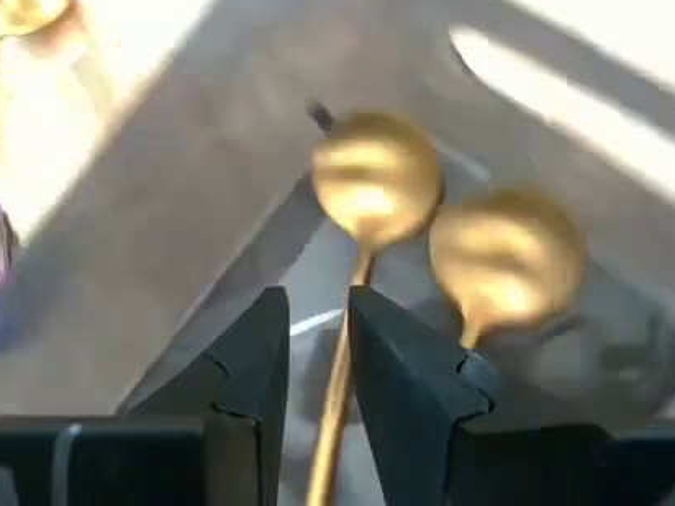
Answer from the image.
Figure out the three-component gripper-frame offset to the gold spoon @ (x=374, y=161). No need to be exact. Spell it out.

Right: one inch, then up: one inch, then forward: two inches.

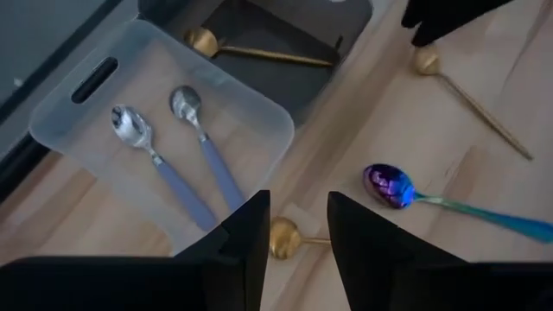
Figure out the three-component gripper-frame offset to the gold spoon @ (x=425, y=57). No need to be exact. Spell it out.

Right: six inches, then up: two inches, then forward: ten inches.

